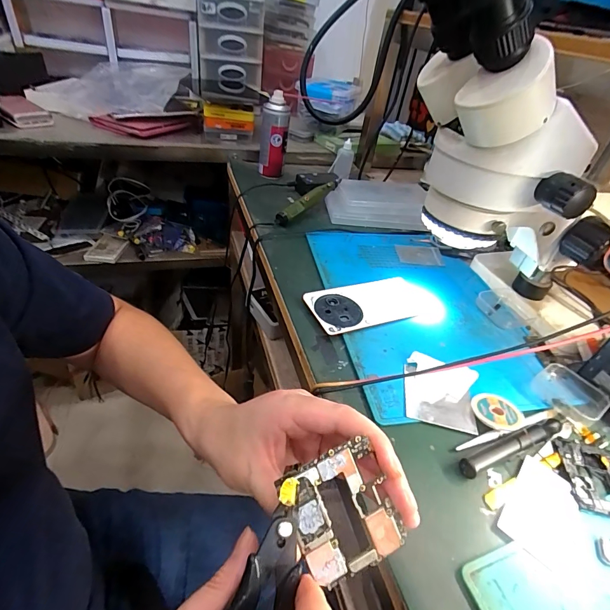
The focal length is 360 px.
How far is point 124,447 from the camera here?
106.7 cm

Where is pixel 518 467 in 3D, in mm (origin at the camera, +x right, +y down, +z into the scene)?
(189, 143, 318)

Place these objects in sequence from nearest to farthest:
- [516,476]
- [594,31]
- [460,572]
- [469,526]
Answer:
[460,572], [469,526], [516,476], [594,31]

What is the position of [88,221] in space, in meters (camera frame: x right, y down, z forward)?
(-0.581, -0.225, 0.969)

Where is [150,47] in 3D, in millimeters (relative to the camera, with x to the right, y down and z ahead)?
(-418, -697, 979)

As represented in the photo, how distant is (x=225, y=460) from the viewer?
238 mm

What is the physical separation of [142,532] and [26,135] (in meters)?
0.70

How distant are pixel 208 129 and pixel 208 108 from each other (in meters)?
0.05

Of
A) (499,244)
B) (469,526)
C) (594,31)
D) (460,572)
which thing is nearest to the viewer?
(460,572)

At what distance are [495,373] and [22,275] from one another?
1.517 ft

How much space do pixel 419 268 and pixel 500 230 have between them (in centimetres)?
20.3

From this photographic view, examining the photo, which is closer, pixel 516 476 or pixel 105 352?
pixel 516 476

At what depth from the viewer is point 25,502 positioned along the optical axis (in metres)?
0.26

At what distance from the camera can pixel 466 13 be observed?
10.19 inches

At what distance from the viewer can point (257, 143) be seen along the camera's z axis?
0.83 metres

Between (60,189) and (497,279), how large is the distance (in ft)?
3.46

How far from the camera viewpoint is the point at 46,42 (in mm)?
869

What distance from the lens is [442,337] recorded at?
1.427 ft

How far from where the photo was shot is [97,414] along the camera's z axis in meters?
1.13

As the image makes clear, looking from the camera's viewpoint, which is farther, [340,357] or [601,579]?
[340,357]

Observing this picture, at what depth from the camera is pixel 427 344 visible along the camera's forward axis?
0.42m

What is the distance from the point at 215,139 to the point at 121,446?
902 millimetres

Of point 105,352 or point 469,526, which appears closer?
point 469,526
